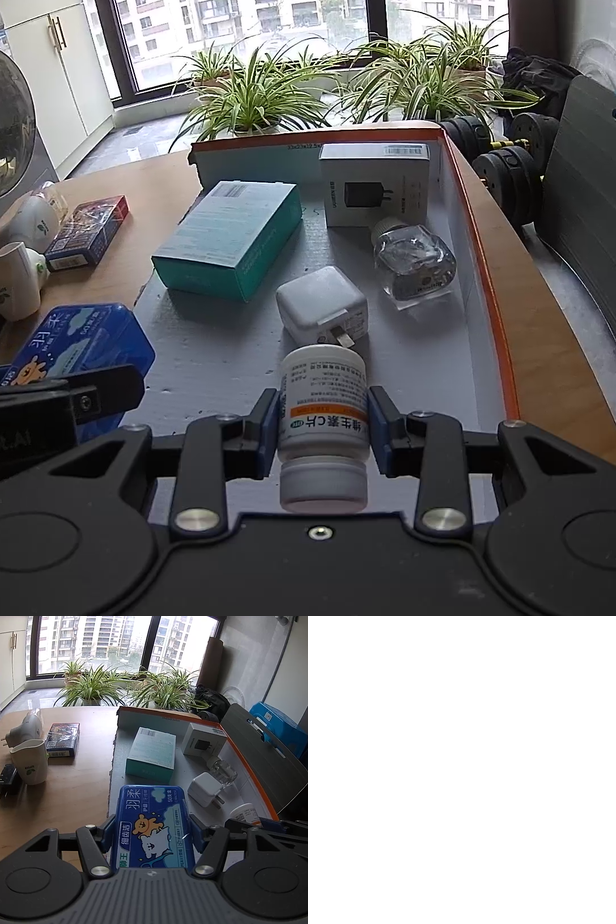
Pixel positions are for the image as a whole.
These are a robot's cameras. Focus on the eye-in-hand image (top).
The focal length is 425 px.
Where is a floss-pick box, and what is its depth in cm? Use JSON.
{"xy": [85, 345], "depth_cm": 15.1}
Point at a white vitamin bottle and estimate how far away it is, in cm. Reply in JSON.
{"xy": [324, 409], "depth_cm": 12.4}
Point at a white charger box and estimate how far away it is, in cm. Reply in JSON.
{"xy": [374, 188], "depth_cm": 28.7}
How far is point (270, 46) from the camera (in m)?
1.66
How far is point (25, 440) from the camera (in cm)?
8.0
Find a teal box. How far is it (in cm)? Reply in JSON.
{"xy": [226, 238], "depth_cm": 26.9}
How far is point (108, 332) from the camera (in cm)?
15.9
